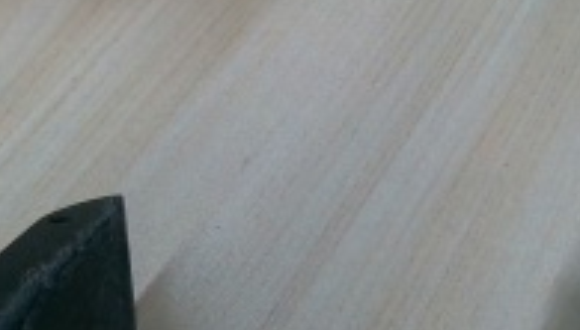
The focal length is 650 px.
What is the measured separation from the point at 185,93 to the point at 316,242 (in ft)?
0.133

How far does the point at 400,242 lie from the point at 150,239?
0.141ft

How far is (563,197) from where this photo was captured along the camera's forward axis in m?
0.113

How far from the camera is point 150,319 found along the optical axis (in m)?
0.106

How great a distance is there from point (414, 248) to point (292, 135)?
31 mm

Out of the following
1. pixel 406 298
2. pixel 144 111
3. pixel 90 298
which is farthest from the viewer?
pixel 144 111

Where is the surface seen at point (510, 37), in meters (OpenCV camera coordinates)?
(0.046, -0.026, 0.132)

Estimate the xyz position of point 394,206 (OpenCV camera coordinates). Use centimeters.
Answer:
(1.9, 0.7, 11.4)

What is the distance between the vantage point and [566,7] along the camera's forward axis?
0.444 ft

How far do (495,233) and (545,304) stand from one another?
0.015 m

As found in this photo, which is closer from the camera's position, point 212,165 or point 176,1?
point 212,165

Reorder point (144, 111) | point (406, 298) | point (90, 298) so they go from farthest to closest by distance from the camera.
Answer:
point (144, 111)
point (406, 298)
point (90, 298)

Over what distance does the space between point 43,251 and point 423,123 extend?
74mm

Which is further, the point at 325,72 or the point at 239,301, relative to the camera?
the point at 325,72

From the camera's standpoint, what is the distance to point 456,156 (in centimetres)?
11.8

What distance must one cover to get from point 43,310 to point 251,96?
6.8 cm

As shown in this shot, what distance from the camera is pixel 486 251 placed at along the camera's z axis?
109mm

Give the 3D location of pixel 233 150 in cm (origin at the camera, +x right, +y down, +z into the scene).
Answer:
(-1.0, -0.3, 12.1)

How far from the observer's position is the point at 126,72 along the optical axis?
131 millimetres

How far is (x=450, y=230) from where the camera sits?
0.111 m

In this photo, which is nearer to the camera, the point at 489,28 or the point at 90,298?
the point at 90,298

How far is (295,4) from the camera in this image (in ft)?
0.454

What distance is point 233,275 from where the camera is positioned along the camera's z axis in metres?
0.109
